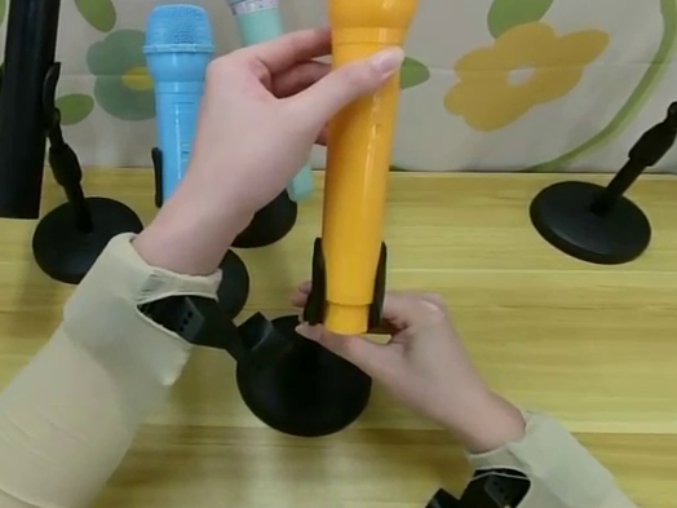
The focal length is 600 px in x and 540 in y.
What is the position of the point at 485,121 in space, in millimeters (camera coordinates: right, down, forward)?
(154, -159, 674)

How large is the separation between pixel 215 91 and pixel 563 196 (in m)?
0.522

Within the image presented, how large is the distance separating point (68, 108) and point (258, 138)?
39.2cm

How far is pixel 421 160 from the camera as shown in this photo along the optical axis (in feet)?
2.342

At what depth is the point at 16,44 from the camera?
375 millimetres

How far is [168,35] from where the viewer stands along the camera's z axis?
1.177ft

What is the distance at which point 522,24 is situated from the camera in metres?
0.573

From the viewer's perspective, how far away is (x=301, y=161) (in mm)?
286

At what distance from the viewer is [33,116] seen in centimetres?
38.7

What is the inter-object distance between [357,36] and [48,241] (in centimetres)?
41.1

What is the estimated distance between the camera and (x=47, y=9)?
38.4 centimetres

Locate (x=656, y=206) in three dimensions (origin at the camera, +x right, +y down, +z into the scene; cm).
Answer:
(34.4, -6.3, 74.6)

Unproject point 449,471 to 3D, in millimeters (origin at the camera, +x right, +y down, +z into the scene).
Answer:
(82, 186, 521)

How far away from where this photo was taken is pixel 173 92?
1.223 ft

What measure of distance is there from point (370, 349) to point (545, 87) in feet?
1.272

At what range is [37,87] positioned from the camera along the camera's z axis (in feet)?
1.264

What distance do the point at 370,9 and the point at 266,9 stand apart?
0.170 meters
